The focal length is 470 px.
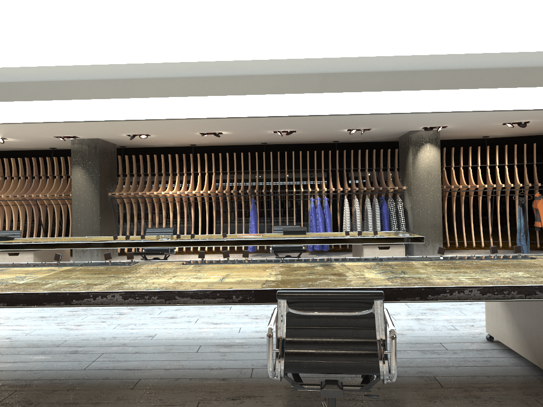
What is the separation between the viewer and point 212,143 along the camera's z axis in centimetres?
1190

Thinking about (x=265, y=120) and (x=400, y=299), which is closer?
(x=400, y=299)

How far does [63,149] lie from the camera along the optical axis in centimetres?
1248

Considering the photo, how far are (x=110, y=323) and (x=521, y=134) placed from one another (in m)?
10.4

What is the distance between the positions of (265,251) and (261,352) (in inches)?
305

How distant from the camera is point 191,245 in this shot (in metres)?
6.64

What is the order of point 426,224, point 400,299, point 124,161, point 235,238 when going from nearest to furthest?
point 400,299, point 235,238, point 426,224, point 124,161

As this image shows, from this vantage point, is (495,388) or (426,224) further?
(426,224)

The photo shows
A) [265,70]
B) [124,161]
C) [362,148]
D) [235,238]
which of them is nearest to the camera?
[265,70]

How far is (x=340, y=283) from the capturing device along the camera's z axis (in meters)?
2.94

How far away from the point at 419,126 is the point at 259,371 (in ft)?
25.1

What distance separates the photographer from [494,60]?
5.18 m

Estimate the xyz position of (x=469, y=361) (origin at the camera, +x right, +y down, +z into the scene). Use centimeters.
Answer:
(152, 128, 361)

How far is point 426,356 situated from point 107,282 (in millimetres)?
2503

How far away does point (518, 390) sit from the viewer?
10.0 feet

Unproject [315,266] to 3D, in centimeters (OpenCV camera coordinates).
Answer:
(35, 56, 372)

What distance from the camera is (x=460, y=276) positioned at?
3085 mm

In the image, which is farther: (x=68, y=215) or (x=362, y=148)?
(x=68, y=215)

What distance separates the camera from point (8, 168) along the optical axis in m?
12.1

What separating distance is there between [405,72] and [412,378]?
3.57 metres

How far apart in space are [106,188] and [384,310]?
382 inches

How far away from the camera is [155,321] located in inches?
198

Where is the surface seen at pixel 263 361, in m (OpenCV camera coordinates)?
(-0.06, 1.31, 3.71)
